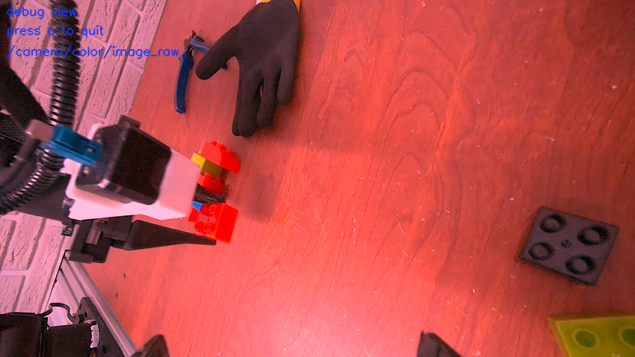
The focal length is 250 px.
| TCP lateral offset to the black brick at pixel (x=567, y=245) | Right 14.9 centimetres |
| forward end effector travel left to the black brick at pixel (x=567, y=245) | 5.4 centimetres |
